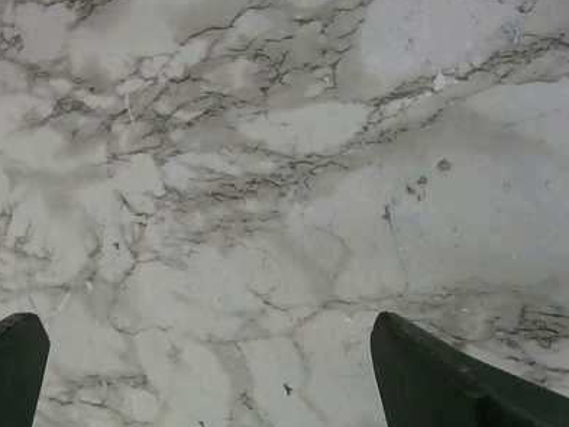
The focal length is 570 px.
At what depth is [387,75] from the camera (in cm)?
27.9

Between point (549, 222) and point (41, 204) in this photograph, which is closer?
point (549, 222)

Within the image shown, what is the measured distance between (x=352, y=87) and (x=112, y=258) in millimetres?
208

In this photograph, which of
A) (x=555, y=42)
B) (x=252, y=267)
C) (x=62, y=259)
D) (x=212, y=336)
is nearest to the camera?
(x=555, y=42)

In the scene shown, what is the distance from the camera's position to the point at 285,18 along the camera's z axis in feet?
0.986

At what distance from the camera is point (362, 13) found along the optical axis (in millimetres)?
281

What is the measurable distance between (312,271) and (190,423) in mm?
151

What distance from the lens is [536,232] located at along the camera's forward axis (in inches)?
10.12

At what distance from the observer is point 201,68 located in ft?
1.085

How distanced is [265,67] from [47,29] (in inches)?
7.15

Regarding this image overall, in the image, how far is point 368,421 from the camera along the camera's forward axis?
31.0cm

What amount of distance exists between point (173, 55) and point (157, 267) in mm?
134

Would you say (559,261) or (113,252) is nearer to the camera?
(559,261)

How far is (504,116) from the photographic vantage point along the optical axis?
0.257m

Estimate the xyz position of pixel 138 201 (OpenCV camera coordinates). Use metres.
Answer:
(-0.097, -0.008, 0.370)

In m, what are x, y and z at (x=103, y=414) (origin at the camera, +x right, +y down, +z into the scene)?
(-0.141, 0.157, 0.423)

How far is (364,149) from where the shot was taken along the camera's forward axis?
0.952 ft

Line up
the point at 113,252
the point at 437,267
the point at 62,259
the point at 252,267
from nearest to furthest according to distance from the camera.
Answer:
the point at 437,267 → the point at 252,267 → the point at 113,252 → the point at 62,259

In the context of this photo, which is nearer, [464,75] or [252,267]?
[464,75]

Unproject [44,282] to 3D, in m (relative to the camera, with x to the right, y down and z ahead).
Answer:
(-0.192, 0.055, 0.434)

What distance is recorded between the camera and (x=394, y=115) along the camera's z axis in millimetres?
281

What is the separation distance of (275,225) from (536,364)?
0.146m

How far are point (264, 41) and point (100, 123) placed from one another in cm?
13.6
